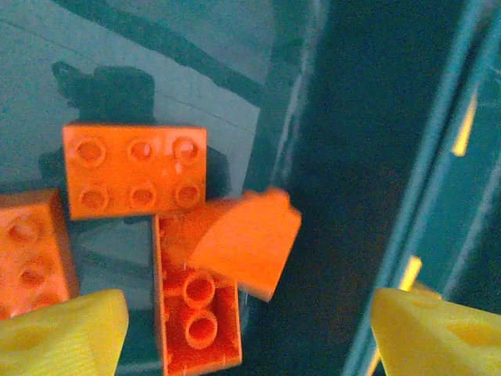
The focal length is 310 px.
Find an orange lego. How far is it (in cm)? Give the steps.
Pixel: (124, 170)
Endpoints: (66, 171), (205, 171)
Size in pixels = 205 - 66 = 139 px
Real size ~ 4.7 cm
Depth = focal length * real size / size in pixels = 310 * 4.7 / 139 = 10.5 cm
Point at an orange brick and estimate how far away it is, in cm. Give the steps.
Pixel: (197, 320)
Endpoints: (156, 296), (236, 290)
Size in pixels = sqrt((236 - 156)**2 + (296 - 290)**2) = 80 px
Real size ~ 3.3 cm
Depth = focal length * real size / size in pixels = 310 * 3.3 / 80 = 12.8 cm
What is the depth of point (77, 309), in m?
0.076
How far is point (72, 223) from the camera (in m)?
0.125
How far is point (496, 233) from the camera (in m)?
0.216
